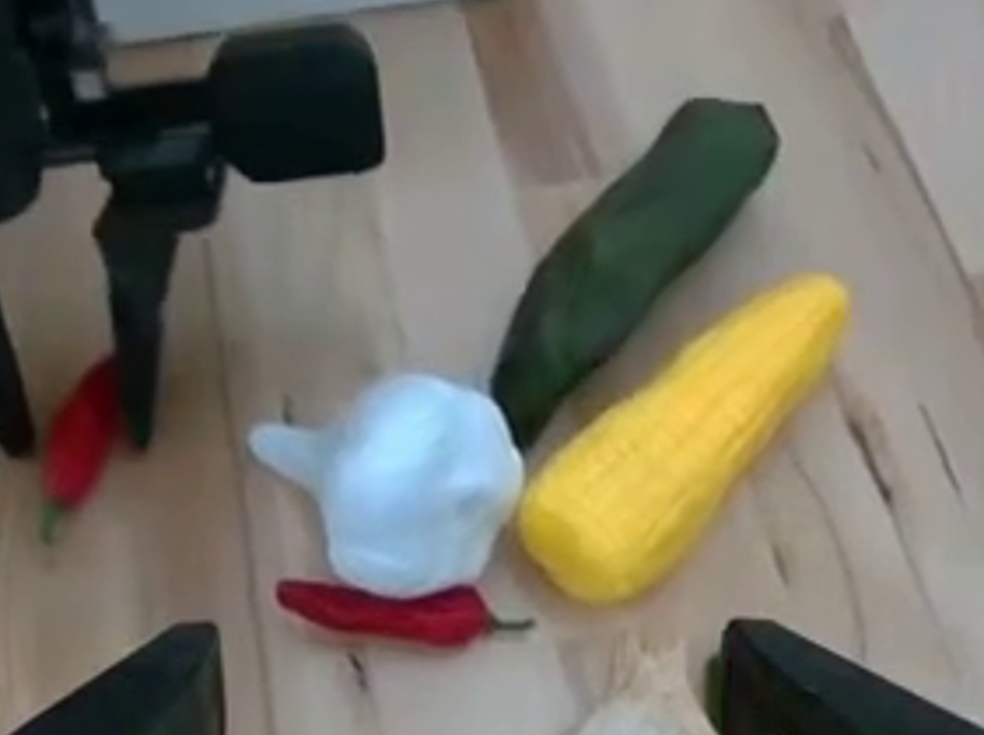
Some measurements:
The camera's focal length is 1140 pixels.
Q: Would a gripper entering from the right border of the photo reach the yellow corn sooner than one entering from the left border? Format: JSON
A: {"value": "yes"}
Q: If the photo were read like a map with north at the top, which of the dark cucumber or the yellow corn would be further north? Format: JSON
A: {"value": "the dark cucumber"}
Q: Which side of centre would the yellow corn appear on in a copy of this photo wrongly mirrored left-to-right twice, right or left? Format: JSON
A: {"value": "right"}
